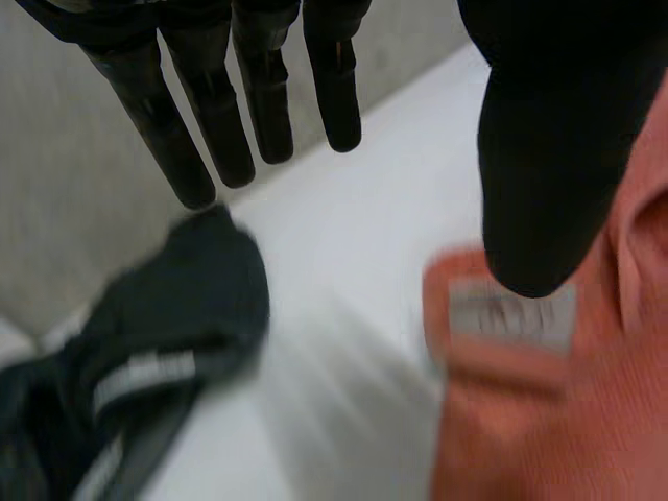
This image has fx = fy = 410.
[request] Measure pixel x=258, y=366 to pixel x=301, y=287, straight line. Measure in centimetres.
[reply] That's roughly 9.0 cm.
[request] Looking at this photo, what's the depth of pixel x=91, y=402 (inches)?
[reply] 11.6 in from the camera.
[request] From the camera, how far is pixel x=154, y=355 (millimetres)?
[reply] 305 mm, roughly.
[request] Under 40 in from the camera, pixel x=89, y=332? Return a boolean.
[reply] True
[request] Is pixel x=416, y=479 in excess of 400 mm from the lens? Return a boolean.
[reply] False
